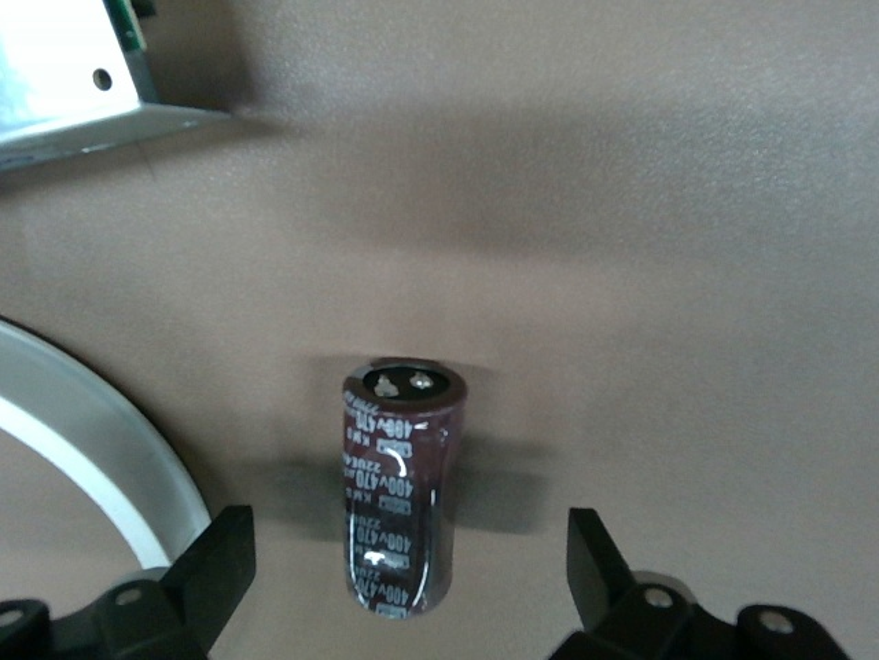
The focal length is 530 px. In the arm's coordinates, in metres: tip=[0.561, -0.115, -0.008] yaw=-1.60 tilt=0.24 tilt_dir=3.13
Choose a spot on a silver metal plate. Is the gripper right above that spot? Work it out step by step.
Silver metal plate: at (69, 69)
Where the gripper would land: (410, 537)
Offset right in the picture ≈ -0.047 m
Offset up in the picture ≈ 0.126 m
Picture right, in the arm's axes = (cos(yaw), sin(yaw)) = (cos(-1.60), sin(-1.60)) = (-0.029, -1.000)
Picture up, in the arm's axes = (-sin(yaw), cos(yaw)) = (1.000, -0.029)
Move = offset right · picture right + offset up · picture up = -0.047 · (-0.029, -1.000) + 0.126 · (1.000, -0.029) = (0.127, 0.043) m
Target = tip + move = (0.561, -0.115) + (0.127, 0.043) = (0.688, -0.072) m
Distance to move = √(0.127² + 0.043²) = 0.134 m
Lined up (within 0.02 m)? 0.134 ≥ 0.02, so no
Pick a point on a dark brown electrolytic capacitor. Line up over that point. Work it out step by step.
Dark brown electrolytic capacitor: at (401, 502)
Where the gripper would land: (410, 537)
Offset right in the picture ≈ 0.000 m
Offset up in the picture ≈ 0.034 m
Picture right, in the arm's axes = (cos(yaw), sin(yaw)) = (cos(-1.60), sin(-1.60)) = (-0.029, -1.000)
Picture up, in the arm's axes = (-sin(yaw), cos(yaw)) = (1.000, -0.029)
Move = offset right · picture right + offset up · picture up = 0.000 · (-0.029, -1.000) + 0.034 · (1.000, -0.029) = (0.034, -0.001) m
Target = tip + move = (0.561, -0.115) + (0.034, -0.001) = (0.595, -0.116) m
Distance to move = √(0.034² + (-0.001)²) = 0.034 m
Lined up before moving (within 0.02 m)? 0.034 ≥ 0.02, so no
